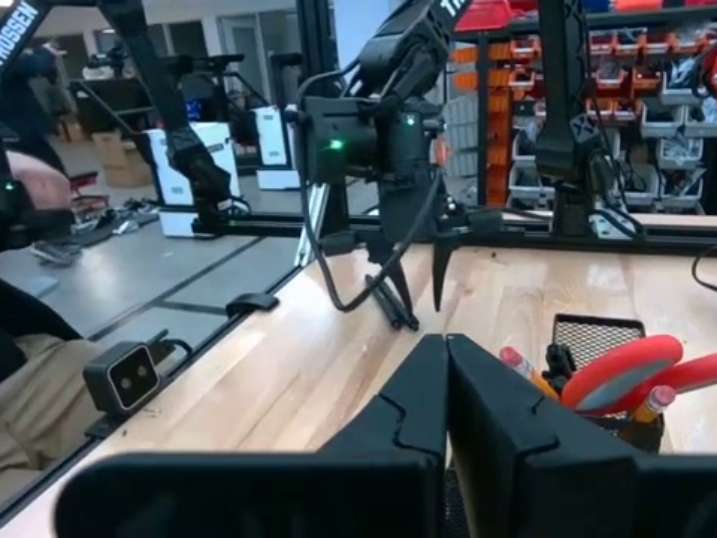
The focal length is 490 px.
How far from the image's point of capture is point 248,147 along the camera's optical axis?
3.921m

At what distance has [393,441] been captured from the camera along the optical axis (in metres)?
0.060

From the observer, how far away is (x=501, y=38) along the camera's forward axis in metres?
2.330

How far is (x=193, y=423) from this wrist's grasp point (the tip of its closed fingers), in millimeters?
350

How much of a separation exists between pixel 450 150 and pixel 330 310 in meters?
2.478

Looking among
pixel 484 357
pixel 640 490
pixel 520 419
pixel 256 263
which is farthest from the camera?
pixel 256 263

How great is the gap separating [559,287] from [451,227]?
17.9 centimetres

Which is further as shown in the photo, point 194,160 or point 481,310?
point 194,160

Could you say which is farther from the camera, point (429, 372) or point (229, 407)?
point (229, 407)

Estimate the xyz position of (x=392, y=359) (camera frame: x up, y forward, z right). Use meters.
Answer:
(-0.086, 0.460, 0.033)

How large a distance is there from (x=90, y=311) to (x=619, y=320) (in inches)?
104.66

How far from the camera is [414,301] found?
562 mm

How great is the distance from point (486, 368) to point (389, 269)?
0.374 m

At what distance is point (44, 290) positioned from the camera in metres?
2.870

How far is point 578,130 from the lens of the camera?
22.94 inches

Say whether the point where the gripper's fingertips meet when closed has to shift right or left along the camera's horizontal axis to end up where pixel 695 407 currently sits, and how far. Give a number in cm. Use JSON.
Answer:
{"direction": "right", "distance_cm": 24.3}

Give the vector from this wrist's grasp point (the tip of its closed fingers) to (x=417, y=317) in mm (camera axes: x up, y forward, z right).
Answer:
(-34, 422, 47)

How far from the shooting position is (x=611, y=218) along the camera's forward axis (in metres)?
0.650

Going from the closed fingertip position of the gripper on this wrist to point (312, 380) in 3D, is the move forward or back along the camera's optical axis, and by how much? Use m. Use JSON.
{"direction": "forward", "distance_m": 0.333}

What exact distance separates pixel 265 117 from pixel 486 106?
1858mm

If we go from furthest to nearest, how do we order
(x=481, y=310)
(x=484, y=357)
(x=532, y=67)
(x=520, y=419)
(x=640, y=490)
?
(x=532, y=67) > (x=481, y=310) > (x=484, y=357) > (x=520, y=419) > (x=640, y=490)

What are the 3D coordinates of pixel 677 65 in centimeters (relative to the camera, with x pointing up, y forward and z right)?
(82.8, 186.2, 129.4)

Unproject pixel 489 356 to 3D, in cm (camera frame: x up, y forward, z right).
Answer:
(-1.6, 8.8, 2.4)

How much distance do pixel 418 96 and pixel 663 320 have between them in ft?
1.092

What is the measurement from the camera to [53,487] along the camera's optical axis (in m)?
0.356

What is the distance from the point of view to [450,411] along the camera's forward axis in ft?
0.288

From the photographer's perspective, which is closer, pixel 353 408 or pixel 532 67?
pixel 353 408
